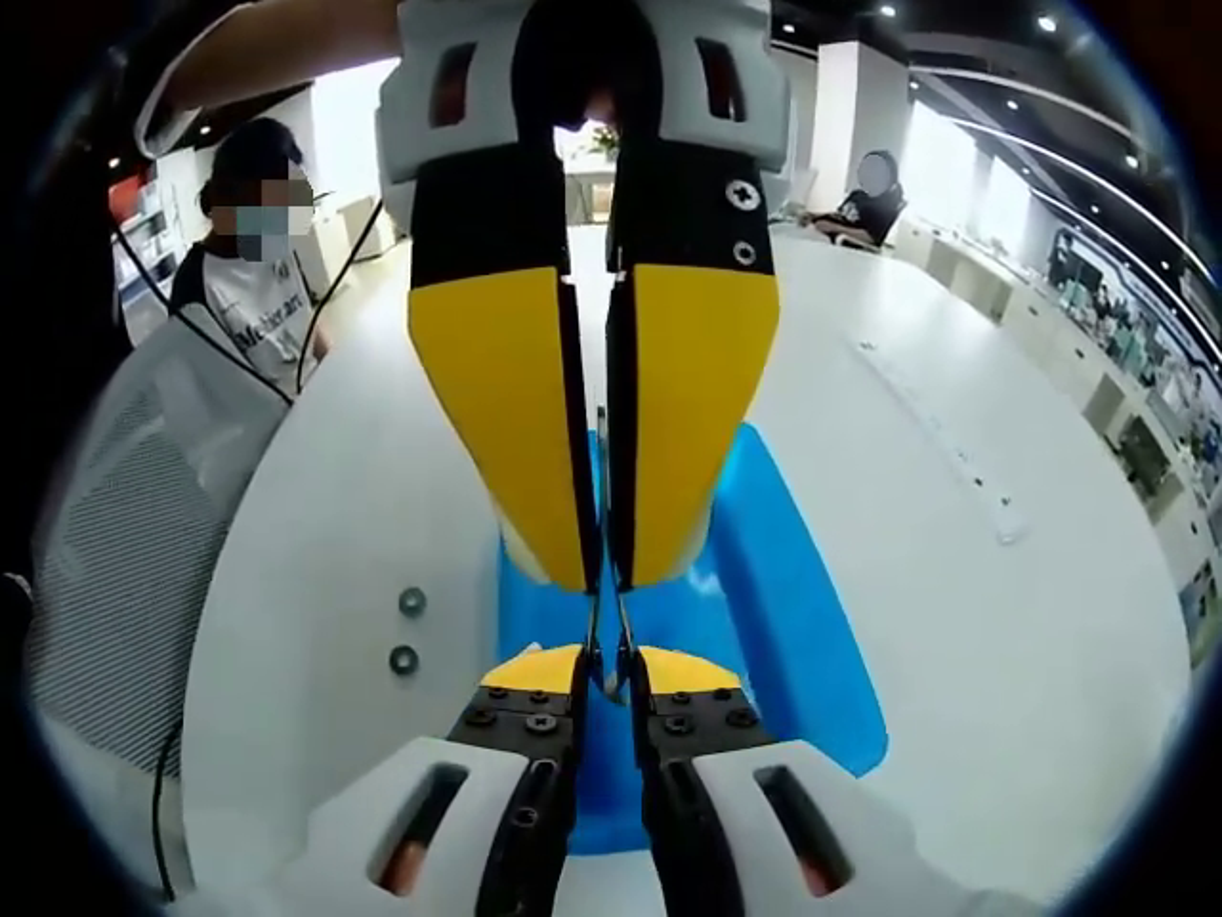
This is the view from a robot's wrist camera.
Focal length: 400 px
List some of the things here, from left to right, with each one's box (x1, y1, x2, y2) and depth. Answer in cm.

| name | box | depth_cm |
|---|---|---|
| metal nut | [390, 644, 420, 676] | 15.6 |
| metal nut | [399, 586, 428, 617] | 17.8 |
| green potted plant | [592, 126, 621, 162] | 229.9 |
| metal nut | [726, 180, 760, 212] | 4.8 |
| white cabinet | [890, 220, 934, 271] | 207.7 |

